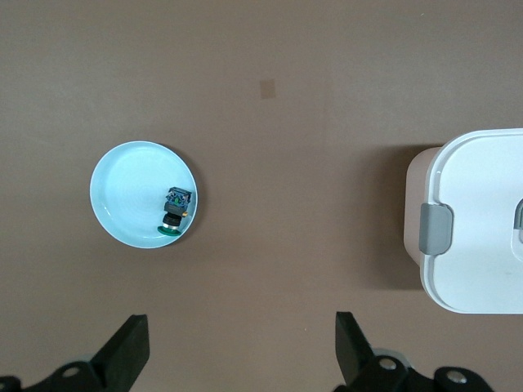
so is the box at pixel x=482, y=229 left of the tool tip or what no
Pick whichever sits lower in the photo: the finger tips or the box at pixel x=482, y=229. The finger tips are lower in the photo.
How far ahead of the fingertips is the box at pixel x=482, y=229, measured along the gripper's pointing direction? Still 8.9 inches.
